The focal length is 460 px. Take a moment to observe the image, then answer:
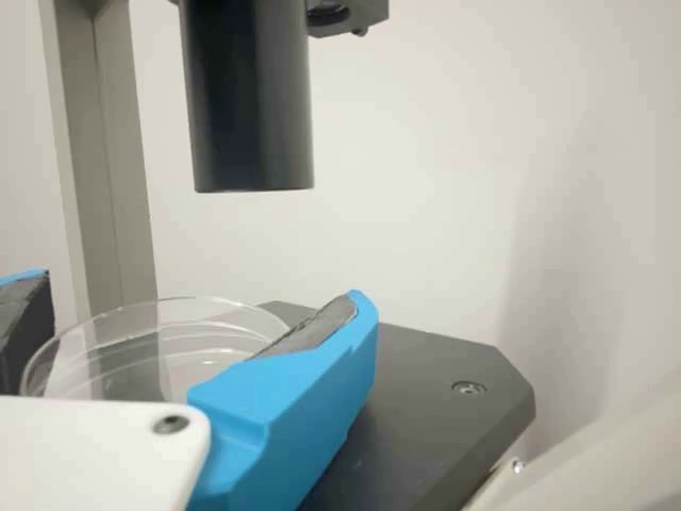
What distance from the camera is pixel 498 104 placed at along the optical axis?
357 millimetres

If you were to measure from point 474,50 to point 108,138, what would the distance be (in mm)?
269

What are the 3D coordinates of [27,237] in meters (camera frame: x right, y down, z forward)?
(-0.613, -0.032, 0.915)

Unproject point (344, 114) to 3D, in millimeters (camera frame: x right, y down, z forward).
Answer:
(3, -133, 439)

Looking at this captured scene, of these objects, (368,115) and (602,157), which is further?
(368,115)

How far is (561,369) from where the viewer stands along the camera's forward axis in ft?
1.180

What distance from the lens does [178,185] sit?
62.5 cm

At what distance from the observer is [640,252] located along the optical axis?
31.8cm

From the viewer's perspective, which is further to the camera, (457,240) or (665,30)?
(457,240)

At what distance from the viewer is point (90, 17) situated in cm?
24.2

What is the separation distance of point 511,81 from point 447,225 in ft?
0.397

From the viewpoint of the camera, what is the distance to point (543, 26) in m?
0.329

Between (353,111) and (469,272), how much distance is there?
18.2cm

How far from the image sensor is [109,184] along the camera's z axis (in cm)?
26.4

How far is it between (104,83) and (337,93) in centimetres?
23.1

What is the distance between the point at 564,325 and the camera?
0.354 meters

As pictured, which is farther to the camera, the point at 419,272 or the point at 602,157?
the point at 419,272

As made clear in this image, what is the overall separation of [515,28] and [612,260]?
0.592ft

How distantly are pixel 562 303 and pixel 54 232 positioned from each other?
0.910 metres

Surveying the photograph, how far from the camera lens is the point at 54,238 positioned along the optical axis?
35.71 inches

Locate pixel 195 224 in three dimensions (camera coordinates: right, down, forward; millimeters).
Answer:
(-192, -40, 612)
